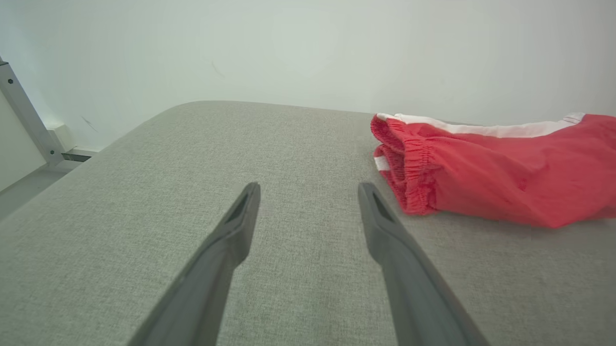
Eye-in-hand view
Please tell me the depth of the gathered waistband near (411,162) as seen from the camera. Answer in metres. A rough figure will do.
Estimated at 0.21m.
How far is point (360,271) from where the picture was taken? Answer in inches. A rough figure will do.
I'd estimate 7in.
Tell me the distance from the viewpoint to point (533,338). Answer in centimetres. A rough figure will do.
Roughly 15cm from the viewpoint.
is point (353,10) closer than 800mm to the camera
yes
